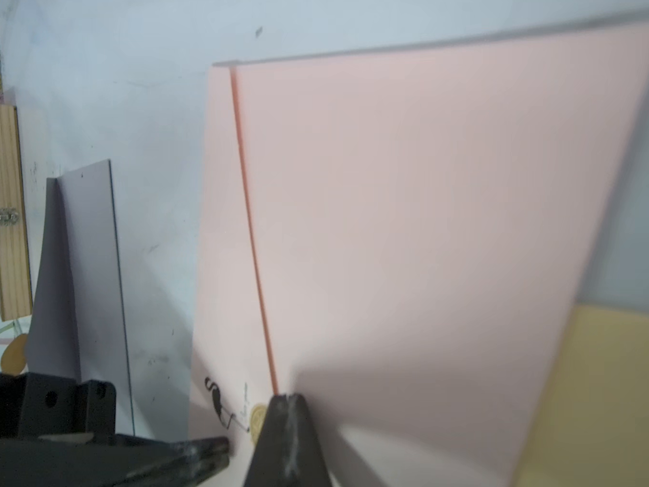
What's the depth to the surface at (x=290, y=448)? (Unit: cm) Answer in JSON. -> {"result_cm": 7.4}
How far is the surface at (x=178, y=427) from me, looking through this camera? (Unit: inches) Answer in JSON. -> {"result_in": 6.1}
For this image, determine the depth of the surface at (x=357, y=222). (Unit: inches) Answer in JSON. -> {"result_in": 3.1}
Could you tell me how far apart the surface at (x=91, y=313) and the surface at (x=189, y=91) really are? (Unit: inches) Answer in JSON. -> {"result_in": 7.3}
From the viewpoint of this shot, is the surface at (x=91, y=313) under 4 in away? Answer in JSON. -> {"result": false}
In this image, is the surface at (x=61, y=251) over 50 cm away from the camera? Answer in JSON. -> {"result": false}
